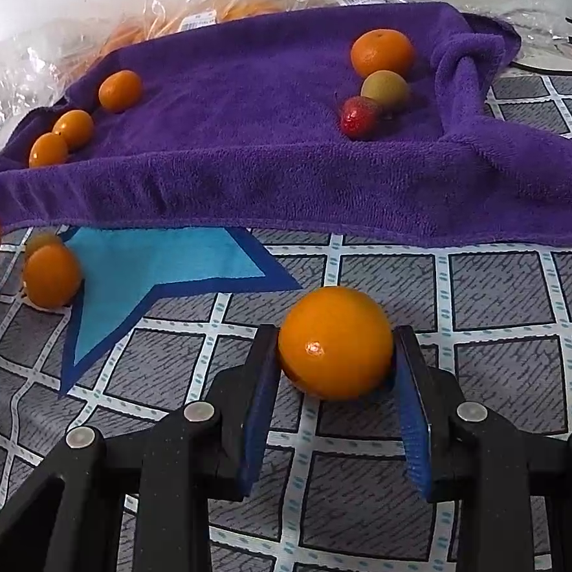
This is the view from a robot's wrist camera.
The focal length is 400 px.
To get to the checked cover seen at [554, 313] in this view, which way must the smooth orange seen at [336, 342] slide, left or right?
right

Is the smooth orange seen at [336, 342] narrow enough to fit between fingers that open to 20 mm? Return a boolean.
false

